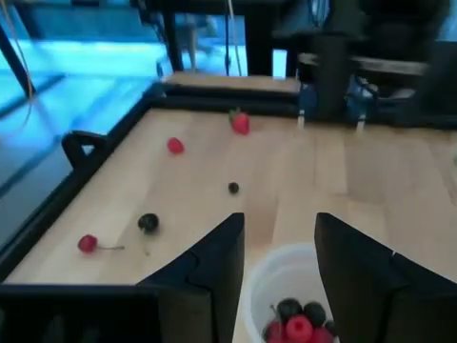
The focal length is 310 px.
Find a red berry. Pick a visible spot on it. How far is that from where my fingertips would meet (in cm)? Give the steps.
Where the fingertips would meet: at (282, 228), depth ~ 11.0 cm
Red berry: at (299, 328), depth ~ 26.9 cm
Forward = object depth - fingertip depth = 26.9 - 11.0 = 15.9 cm
Right of the fingertips ~ 3.0 cm
Down from the fingertips ~ 11.5 cm
Distance = sqrt(forward**2 + right**2 + down**2) = sqrt(15.9**2 + 3.0**2 + 11.5**2) = 19.9 cm
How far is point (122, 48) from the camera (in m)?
2.874
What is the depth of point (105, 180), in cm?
46.1
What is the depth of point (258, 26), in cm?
80.2
